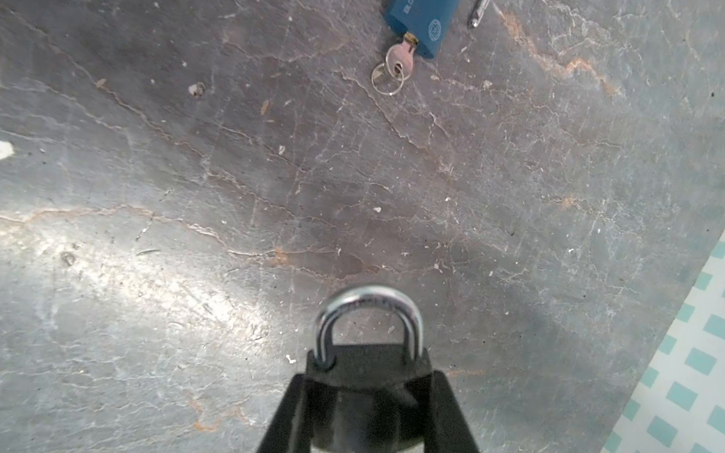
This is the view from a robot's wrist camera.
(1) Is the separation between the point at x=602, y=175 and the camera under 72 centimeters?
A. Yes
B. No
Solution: A. Yes
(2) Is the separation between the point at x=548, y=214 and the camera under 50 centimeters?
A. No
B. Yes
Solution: B. Yes
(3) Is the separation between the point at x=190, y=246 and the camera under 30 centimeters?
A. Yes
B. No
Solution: A. Yes
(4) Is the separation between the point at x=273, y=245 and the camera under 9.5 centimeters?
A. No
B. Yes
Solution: A. No
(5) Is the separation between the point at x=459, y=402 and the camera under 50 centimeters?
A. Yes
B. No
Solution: A. Yes
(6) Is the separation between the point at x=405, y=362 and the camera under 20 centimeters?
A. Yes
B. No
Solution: A. Yes
